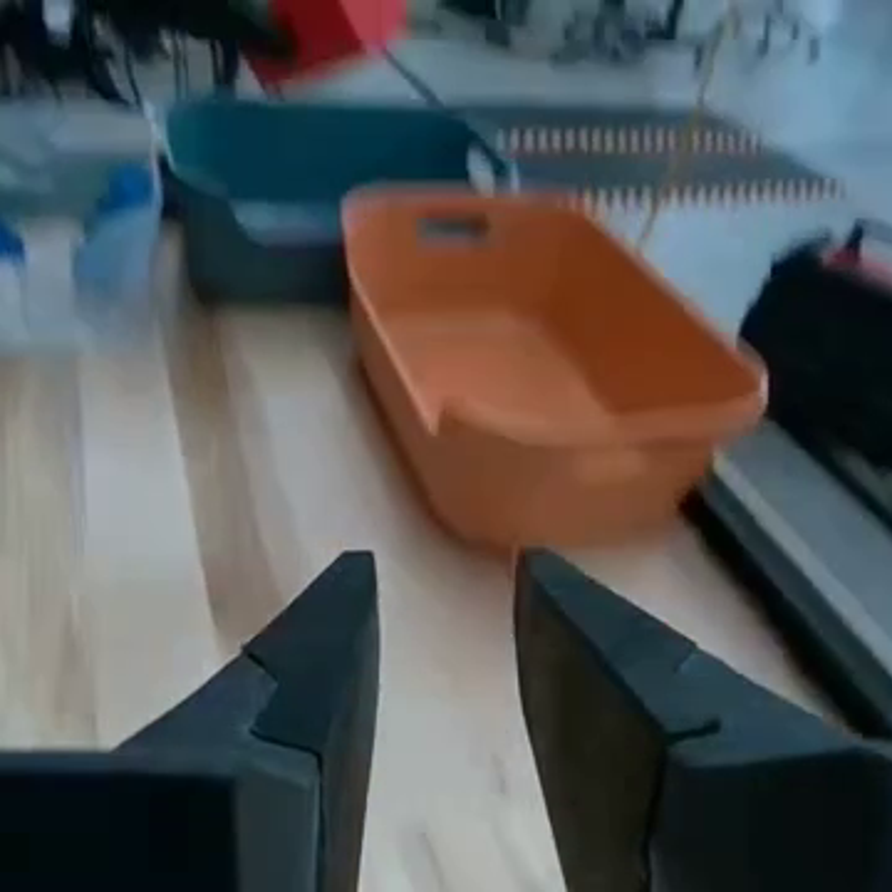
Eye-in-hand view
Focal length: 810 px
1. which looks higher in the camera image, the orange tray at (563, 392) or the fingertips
In the camera image, the orange tray at (563, 392) appears higher than the fingertips.
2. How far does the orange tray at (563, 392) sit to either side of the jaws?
That's 99 millimetres to the right.
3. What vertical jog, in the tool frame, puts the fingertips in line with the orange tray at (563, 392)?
Move 70 millimetres down.
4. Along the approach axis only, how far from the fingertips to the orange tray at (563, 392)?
Estimated 336 millimetres.
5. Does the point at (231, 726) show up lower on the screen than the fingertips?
Yes.
